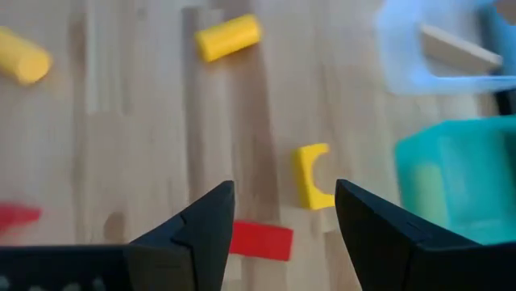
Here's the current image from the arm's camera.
Input: If each object's y is its pixel distance from the top edge of the image, which is nearer zero, the yellow arch or the red bar?
Output: the yellow arch
Input: If you pan a magnifier downward starting at the photo's top edge, which of the yellow arch or the red bar does it pass over first?
Output: the yellow arch
